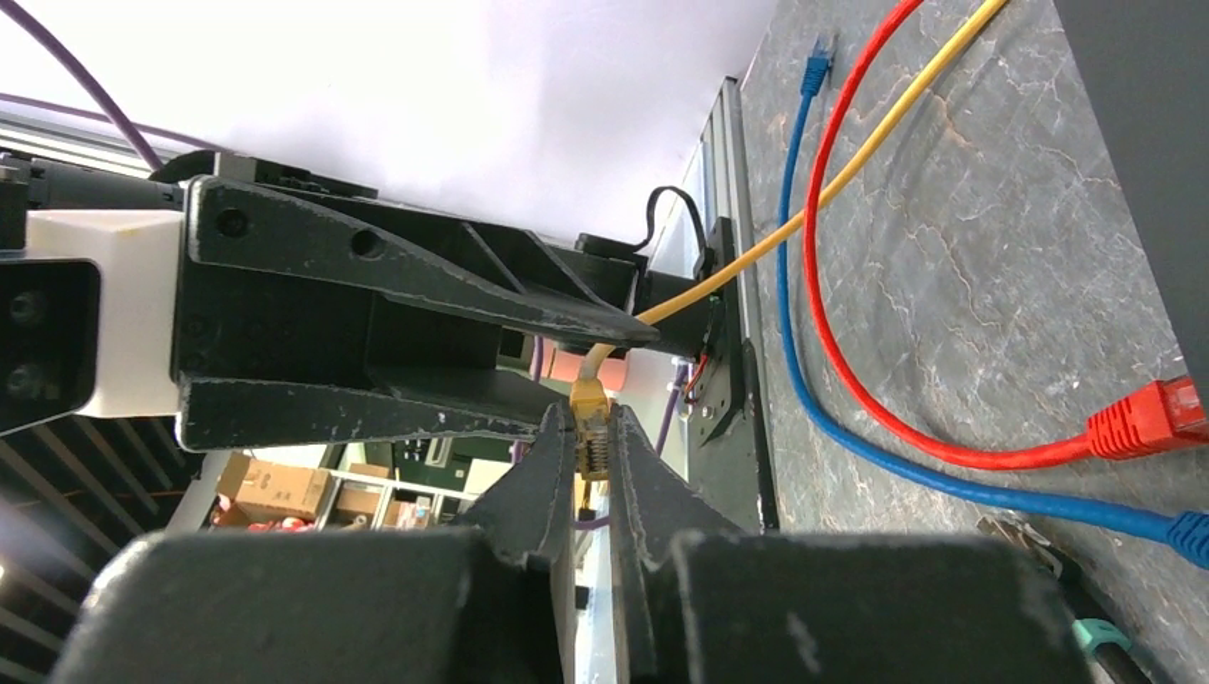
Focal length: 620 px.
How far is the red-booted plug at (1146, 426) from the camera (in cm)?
14.3
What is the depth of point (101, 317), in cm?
16.5
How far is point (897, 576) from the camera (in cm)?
3.2
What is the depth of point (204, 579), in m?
0.03
